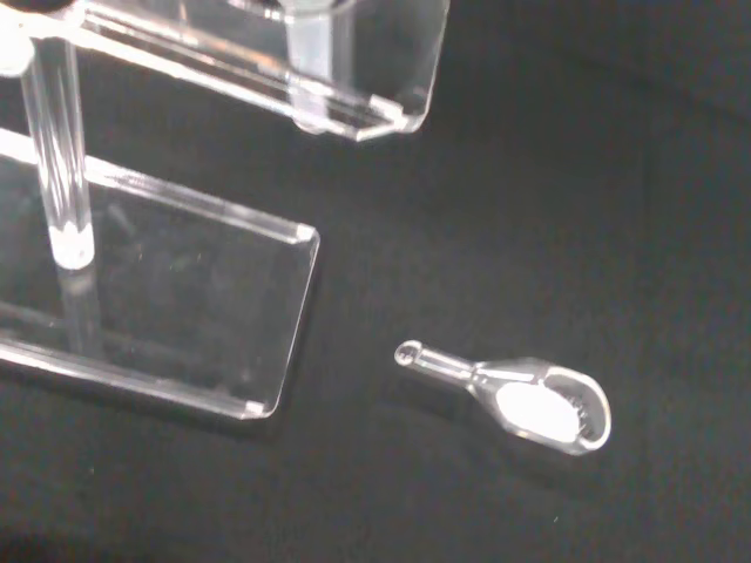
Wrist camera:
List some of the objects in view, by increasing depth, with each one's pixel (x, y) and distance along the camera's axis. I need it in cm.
- clear glass weighing funnel: [357, 69], 15.7 cm
- clear glass weighing funnel: [562, 408], 34.2 cm

